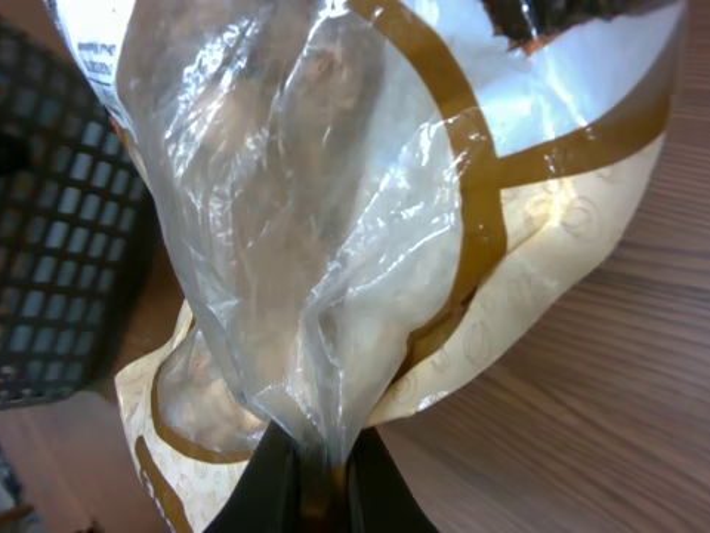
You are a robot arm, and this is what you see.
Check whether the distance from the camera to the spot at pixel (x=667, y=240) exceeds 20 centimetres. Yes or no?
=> yes
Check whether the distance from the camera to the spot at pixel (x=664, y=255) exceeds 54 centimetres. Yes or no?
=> no
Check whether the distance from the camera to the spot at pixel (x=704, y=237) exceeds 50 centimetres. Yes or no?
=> no
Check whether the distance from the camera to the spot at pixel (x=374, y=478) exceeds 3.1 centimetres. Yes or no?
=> yes
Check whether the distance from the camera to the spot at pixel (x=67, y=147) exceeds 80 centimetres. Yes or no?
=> no
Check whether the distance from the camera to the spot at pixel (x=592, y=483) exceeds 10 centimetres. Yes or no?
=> yes
